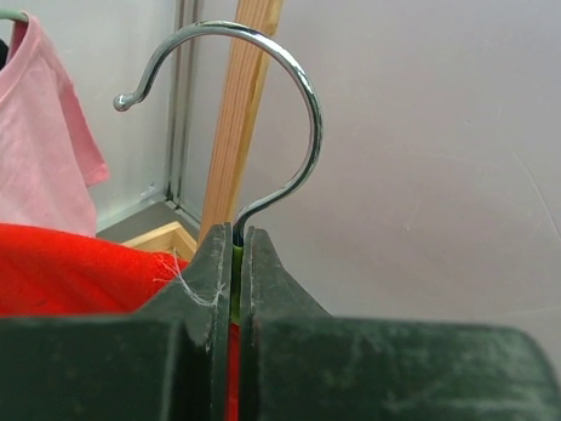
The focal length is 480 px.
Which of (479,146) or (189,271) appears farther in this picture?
(479,146)

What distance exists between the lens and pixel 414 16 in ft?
1.73

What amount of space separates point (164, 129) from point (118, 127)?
109 mm

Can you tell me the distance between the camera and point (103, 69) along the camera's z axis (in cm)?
66.7

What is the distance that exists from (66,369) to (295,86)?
66.7cm

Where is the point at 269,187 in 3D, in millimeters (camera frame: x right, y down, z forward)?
(-19, -39, 792)

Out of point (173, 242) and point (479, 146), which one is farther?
point (173, 242)

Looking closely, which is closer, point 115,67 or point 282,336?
point 282,336

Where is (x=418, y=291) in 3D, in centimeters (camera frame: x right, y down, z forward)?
(19.3, 11.3, 69.2)

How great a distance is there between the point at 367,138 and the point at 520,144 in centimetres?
18.2

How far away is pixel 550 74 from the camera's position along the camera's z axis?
47.4 centimetres

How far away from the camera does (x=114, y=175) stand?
0.81 meters

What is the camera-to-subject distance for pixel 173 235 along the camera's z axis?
0.79 meters

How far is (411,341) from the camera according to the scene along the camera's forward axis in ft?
0.12

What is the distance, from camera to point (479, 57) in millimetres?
506

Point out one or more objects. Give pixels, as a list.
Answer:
- metal hook (315, 125)

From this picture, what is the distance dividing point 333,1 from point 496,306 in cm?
43.0

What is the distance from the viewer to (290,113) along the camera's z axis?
699mm
